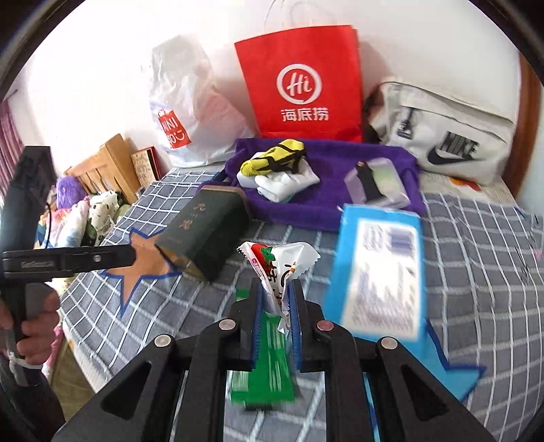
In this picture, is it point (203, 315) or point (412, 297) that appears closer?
point (412, 297)

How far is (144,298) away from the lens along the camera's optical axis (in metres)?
0.25

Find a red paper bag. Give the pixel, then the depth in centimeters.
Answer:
(303, 85), 32.1 centimeters

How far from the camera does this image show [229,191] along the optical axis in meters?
0.28

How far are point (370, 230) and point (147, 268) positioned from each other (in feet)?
1.06

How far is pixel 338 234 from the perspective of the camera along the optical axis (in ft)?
0.88

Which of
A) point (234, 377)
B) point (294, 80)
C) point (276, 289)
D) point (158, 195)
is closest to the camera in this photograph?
point (276, 289)

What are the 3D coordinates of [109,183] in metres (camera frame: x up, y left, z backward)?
(0.285, 0.985, -0.927)

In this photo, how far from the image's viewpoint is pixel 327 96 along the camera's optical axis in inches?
12.68

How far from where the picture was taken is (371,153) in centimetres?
35.5

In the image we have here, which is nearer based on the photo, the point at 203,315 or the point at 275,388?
the point at 275,388

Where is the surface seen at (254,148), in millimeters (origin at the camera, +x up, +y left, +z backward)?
(182, 48, -434)

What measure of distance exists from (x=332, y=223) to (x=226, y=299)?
158 millimetres

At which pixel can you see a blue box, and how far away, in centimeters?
[381,272], 15.9 centimeters

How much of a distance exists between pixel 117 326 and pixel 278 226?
0.962 feet

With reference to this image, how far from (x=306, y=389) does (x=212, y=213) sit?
221 millimetres

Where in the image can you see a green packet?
(269,374)

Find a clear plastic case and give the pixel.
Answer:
(377, 184)

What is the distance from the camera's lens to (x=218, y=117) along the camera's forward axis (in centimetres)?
38.6

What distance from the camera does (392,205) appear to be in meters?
0.25

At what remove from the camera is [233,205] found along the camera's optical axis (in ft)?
0.87

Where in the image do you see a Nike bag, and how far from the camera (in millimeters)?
(442, 143), 269 millimeters

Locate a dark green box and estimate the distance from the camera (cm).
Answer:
[204,231], 23.2 cm
